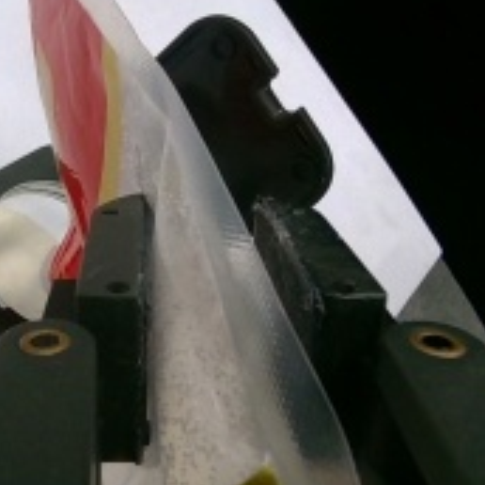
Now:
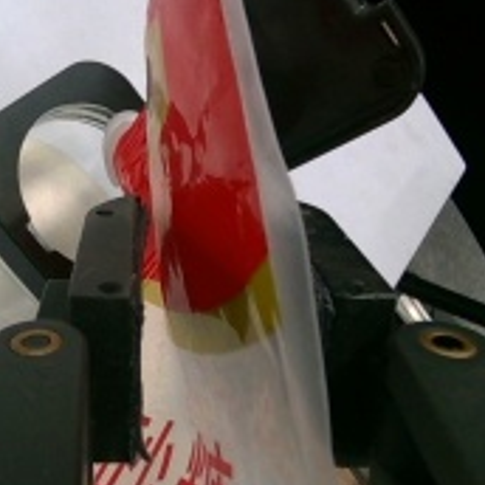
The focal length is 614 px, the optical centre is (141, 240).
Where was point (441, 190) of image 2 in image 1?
[414, 272]
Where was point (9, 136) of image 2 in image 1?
out of view
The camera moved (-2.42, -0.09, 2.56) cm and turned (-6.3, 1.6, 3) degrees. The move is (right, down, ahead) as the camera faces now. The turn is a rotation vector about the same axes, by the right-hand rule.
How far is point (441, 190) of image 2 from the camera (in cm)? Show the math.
In image 1: (414, 272)
Lens distortion: small
Without the rotation = (414, 272) rotated by (6.3, -1.6, -3) degrees = (394, 191)
Shift in x = 394 - 441 = -47 px
Pixels from centre = 394 - 141 = 253 px
Depth = (focal length × move right - pixels from centre × move ahead) / shift = (614 × (-2.42) - 253 × 2.56) / (-47) = (-1485.88 - 647.68) / (-47) = -2133.56 / (-47) = 45.4 cm
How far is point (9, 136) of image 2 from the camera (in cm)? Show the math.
In image 1: out of view, so can't triangulate
Depth by eye ≈ 18.5 cm
